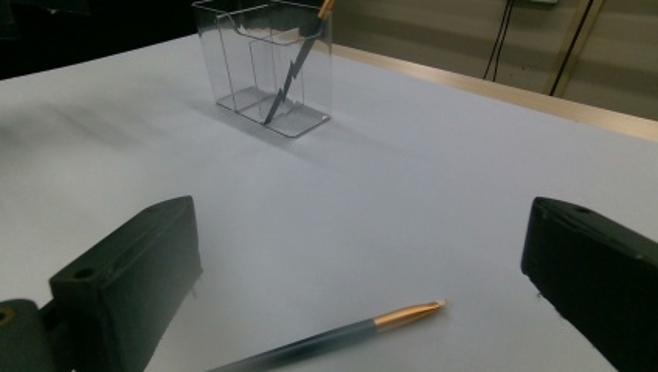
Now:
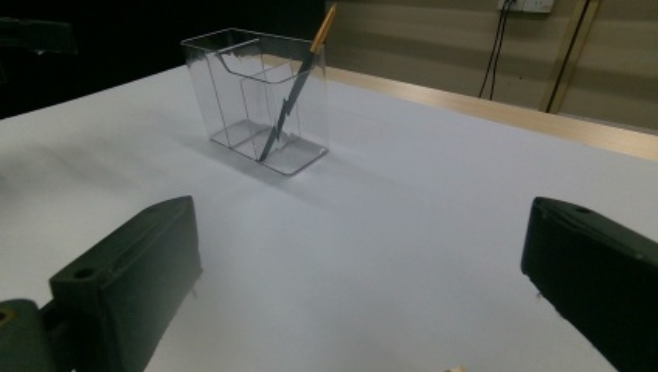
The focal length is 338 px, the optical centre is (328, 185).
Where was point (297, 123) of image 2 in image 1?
[301, 92]
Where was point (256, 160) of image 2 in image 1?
[261, 123]
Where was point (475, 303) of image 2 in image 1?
[465, 254]
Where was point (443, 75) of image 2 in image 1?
[446, 62]
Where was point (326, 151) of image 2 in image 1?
[329, 118]
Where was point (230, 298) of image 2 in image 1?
[235, 242]
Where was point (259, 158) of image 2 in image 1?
[264, 122]
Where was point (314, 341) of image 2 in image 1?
[314, 281]
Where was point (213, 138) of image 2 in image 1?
[220, 103]
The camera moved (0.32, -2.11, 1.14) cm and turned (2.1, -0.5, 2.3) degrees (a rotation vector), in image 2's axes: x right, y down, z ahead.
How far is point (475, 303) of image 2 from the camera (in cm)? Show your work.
Match in image 1: (465, 254)
Lens distortion: small
Corrected for the turn = (465, 254) rotated by (-2.1, 0.5, -2.3) degrees = (472, 262)
Shift in y = 262 − 303 = -41 px
Pixels from centre = 262 − 185 = 77 px
Depth = (focal length × move down − pixels from centre × move ahead) ÷ shift = (338 × (-2.11) − 77 × 1.14) ÷ (-41) = (-713.18 − 87.78) ÷ (-41) = -800.96 ÷ (-41) = 19.5 cm
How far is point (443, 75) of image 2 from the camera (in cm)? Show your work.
Match in image 1: (446, 62)
Lens distortion: small
Corrected for the turn = (446, 62) rotated by (-2.1, 0.5, -2.3) degrees = (443, 71)
Shift in y = 71 − 75 = -4 px, too small to triangulate
Depth by eye ≈ 149.0 cm
